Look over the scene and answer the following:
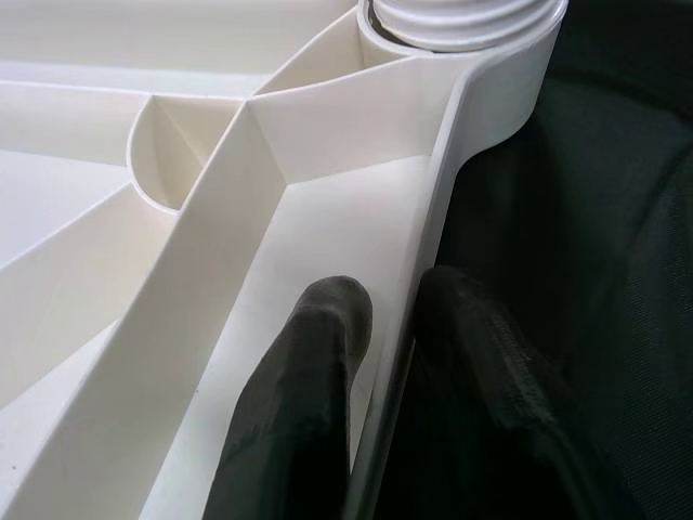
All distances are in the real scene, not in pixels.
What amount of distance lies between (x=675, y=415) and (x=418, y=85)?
97mm

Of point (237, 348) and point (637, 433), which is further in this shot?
point (237, 348)

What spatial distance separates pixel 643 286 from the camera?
0.366 feet

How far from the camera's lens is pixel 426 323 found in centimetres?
8.4

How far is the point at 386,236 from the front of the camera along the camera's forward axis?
128 mm

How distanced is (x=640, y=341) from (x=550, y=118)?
2.93 inches

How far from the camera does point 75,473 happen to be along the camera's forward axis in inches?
3.46

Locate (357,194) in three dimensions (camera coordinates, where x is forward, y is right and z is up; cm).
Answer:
(14.3, 0.3, 2.1)

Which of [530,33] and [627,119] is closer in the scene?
[530,33]

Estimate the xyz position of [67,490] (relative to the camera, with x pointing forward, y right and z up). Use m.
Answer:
(0.086, -0.055, -0.046)

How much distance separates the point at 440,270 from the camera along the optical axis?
9.1 cm

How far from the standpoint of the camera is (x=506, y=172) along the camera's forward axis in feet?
0.436

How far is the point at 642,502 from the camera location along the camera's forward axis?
8.8 centimetres

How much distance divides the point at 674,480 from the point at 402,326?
2.58 inches

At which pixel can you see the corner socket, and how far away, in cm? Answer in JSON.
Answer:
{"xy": [460, 22], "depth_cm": 9.8}

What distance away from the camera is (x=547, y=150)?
13.6 cm
